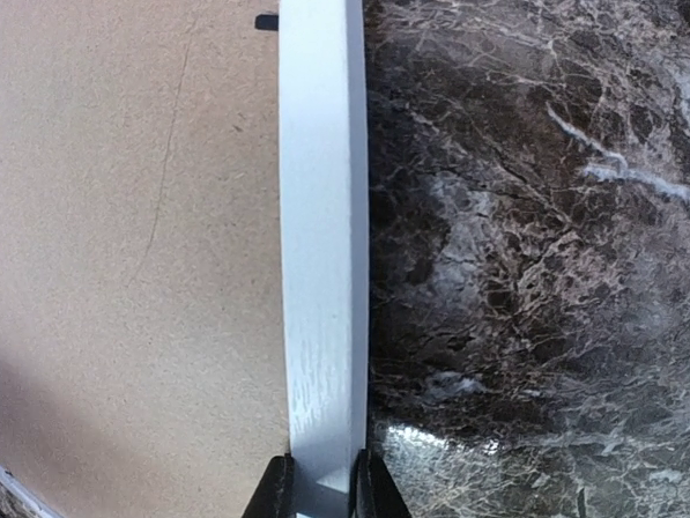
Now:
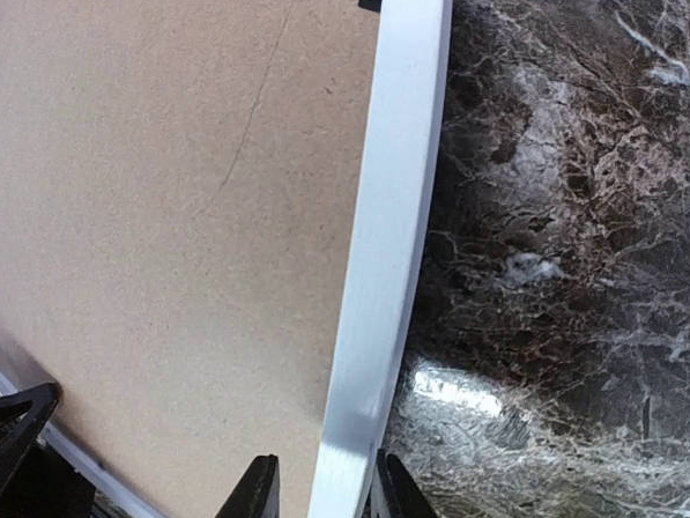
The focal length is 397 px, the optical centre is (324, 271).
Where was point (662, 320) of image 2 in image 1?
[593, 421]
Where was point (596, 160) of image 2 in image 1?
[520, 273]
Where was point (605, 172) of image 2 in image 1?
[529, 286]
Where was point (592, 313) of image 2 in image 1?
[517, 422]
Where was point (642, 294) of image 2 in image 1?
[570, 400]
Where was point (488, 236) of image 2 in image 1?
[405, 357]
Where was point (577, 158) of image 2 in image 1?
[499, 274]
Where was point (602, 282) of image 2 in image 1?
[527, 393]
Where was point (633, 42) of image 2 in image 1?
[566, 136]
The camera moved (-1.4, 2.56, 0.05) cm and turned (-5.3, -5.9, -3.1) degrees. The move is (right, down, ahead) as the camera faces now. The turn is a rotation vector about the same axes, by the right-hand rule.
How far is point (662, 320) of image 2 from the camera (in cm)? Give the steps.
Match in image 1: (593, 421)
Lens distortion: too large to triangulate
Estimated depth ≈ 8.7 cm
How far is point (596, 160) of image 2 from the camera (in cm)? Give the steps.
Match in image 1: (520, 273)
Lens distortion: too large to triangulate
Estimated depth ≈ 8.8 cm
